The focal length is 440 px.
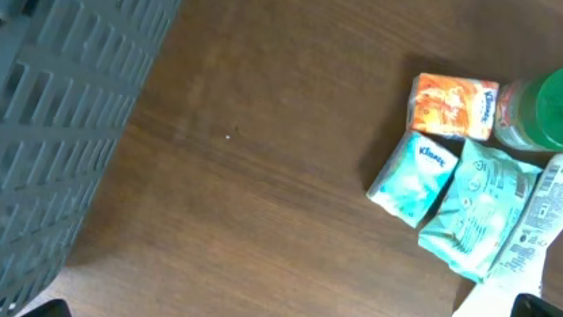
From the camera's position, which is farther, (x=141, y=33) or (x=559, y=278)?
(x=559, y=278)

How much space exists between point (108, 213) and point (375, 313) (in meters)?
0.27

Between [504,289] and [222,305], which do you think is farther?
[222,305]

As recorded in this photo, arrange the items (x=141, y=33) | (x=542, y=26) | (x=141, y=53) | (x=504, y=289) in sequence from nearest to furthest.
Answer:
(x=141, y=33) → (x=141, y=53) → (x=504, y=289) → (x=542, y=26)

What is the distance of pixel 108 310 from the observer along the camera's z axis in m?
0.42

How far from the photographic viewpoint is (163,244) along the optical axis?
0.42m

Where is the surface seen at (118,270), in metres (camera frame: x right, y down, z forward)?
(-0.156, 0.107, 0.422)

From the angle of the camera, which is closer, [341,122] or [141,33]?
[141,33]

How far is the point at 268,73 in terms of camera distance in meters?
0.42

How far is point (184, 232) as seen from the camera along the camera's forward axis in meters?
0.42

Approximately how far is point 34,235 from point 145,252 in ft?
0.44

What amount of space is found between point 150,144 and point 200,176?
0.06m

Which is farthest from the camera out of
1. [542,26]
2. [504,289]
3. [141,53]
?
[542,26]

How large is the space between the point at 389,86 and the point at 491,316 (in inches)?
9.27

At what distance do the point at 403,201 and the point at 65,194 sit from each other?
27.5 cm

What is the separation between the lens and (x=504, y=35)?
0.42 m

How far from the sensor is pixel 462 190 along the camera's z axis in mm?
378

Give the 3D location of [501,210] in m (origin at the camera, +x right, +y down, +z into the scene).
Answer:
(0.192, 0.045, 0.374)

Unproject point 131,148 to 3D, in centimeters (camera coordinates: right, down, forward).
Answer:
(-14.1, -1.0, 42.0)

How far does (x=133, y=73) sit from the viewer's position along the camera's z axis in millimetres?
361

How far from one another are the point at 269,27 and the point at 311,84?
67mm

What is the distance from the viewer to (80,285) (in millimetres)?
423

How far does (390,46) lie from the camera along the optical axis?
0.42 metres
